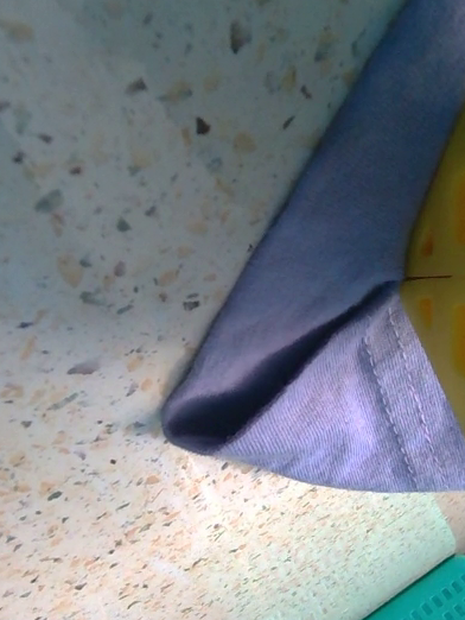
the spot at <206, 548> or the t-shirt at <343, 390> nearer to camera The t-shirt at <343, 390>
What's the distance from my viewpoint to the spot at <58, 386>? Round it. 0.07 m
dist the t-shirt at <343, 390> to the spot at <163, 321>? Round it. 0.05 m
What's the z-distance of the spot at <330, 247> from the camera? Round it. 0.07 m
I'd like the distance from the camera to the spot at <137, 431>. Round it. 0.08 m
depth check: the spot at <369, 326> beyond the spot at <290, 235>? Yes
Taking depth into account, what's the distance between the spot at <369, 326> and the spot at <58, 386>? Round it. 0.06 m
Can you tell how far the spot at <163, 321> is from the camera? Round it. 0.07 m
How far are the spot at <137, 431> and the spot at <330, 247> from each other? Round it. 0.05 m
